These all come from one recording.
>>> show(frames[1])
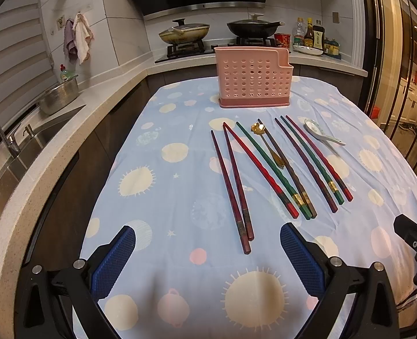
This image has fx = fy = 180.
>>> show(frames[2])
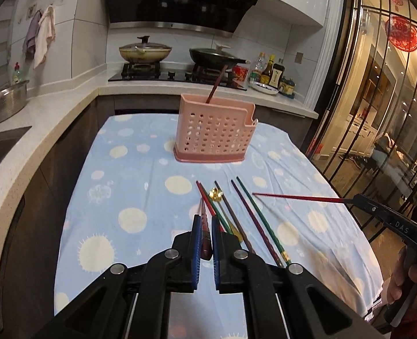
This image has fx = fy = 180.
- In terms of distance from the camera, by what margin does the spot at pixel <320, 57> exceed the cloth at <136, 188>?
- 54.1 centimeters
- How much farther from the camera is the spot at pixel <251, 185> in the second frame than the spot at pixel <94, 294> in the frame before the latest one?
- 34.3 centimeters
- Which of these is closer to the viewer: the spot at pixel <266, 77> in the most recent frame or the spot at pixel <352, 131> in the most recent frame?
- the spot at pixel <266, 77> in the most recent frame
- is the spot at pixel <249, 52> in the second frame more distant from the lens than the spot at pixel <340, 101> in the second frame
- yes
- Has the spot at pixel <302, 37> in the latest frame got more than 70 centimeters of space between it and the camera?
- yes
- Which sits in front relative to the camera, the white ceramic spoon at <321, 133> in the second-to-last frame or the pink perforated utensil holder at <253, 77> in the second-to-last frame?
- the white ceramic spoon
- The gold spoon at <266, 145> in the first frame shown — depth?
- 29.8 centimeters
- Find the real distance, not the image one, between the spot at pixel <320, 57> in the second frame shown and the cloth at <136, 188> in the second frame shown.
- 133.1 centimeters
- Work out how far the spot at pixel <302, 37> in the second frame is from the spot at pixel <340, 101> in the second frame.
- 60.8 centimeters
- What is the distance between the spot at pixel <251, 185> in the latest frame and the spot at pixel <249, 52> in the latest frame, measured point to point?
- 128.2 centimeters
